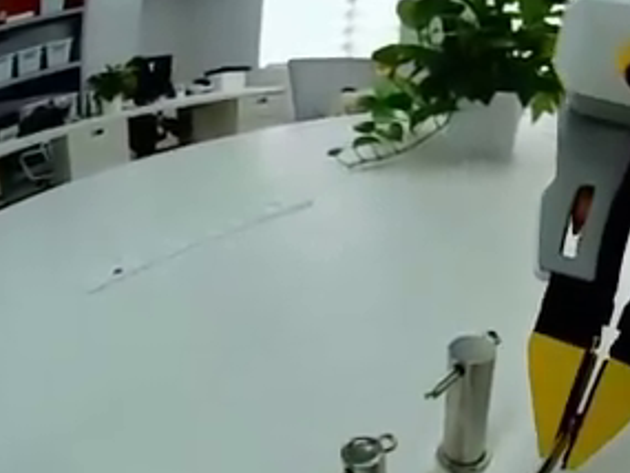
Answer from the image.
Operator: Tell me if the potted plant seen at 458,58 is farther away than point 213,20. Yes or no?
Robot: no
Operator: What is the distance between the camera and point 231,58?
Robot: about 4.456 m
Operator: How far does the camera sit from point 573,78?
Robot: about 0.119 m
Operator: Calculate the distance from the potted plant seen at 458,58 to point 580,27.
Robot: about 0.719 m
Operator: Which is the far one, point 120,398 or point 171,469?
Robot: point 120,398
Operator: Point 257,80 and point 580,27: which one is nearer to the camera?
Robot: point 580,27
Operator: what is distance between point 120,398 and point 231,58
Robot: about 4.652 m
